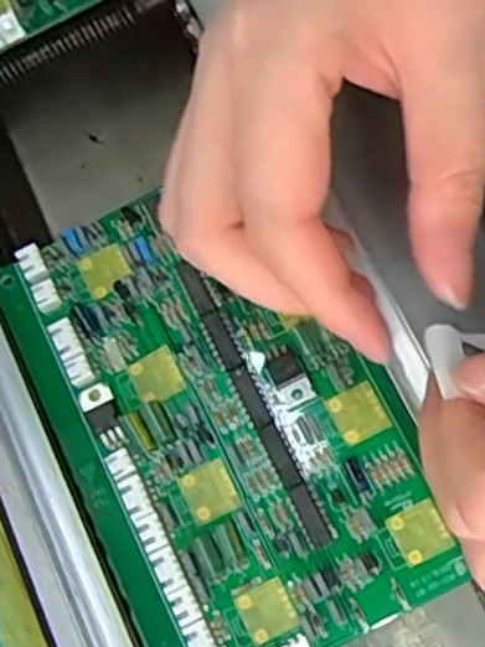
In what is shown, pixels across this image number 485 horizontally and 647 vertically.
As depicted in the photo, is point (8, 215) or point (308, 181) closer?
point (308, 181)

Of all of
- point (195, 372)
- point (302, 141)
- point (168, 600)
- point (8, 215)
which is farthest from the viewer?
point (8, 215)

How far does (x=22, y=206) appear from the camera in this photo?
394mm

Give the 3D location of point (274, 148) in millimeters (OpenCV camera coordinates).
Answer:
(7, -36, 170)

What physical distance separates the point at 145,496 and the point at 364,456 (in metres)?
0.066

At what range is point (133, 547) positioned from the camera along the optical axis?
0.773 feet

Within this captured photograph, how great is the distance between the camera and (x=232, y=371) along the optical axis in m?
0.248

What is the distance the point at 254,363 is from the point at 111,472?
54mm

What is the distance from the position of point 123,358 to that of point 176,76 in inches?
7.70

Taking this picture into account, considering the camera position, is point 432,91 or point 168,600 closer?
point 432,91

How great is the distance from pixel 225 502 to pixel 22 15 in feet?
0.608

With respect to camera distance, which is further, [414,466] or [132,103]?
[132,103]

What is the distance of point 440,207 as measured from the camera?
0.177m

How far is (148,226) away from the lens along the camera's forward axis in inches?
10.65

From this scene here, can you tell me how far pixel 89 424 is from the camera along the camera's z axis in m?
0.249

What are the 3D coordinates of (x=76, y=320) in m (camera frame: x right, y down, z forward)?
(-0.052, 0.000, 0.259)

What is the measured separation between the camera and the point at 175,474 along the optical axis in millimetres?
240

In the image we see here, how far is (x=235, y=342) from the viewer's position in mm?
251

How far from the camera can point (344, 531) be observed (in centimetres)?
22.8

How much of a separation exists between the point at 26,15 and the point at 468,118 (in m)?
0.184

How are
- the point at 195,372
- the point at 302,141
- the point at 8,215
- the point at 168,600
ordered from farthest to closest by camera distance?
the point at 8,215, the point at 195,372, the point at 168,600, the point at 302,141

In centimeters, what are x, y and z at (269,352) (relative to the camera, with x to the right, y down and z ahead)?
(0.8, 0.9, 24.6)

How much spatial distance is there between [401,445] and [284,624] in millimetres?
62
